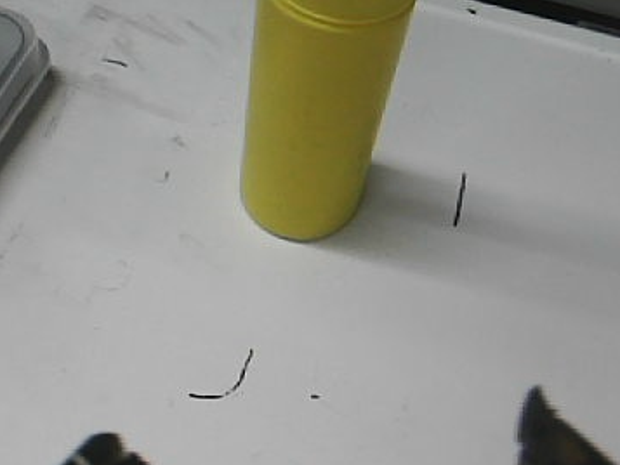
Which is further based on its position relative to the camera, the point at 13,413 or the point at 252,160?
the point at 252,160

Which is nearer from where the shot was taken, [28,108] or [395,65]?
[395,65]

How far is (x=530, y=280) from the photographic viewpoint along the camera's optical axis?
17.52 inches

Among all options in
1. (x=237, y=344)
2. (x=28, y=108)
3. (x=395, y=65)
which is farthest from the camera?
(x=28, y=108)

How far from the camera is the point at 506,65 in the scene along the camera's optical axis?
53.5 cm

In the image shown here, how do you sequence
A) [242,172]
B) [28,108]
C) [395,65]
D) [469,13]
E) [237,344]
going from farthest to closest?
1. [469,13]
2. [28,108]
3. [242,172]
4. [237,344]
5. [395,65]

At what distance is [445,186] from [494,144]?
46 millimetres

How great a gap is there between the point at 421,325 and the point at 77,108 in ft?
0.721

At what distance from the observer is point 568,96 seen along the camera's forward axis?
52.7cm

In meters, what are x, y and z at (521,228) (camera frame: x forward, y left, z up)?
(0.464, -0.115, 0.002)

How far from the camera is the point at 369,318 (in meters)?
0.419

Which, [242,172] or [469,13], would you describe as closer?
[242,172]

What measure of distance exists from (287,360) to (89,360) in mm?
90

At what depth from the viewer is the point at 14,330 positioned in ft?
1.277

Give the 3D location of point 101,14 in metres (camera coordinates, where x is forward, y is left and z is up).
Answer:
(0.513, 0.124, 0.129)

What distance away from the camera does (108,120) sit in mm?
468

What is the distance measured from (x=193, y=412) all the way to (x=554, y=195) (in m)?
0.237

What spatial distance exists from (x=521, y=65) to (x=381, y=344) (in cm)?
22.4

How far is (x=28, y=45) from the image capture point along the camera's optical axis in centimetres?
44.0

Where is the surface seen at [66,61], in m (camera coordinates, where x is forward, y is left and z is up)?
(0.488, 0.137, 0.096)

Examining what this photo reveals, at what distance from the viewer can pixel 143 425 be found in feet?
1.223

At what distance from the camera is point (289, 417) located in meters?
0.384

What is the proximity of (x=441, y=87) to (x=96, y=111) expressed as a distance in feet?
0.666
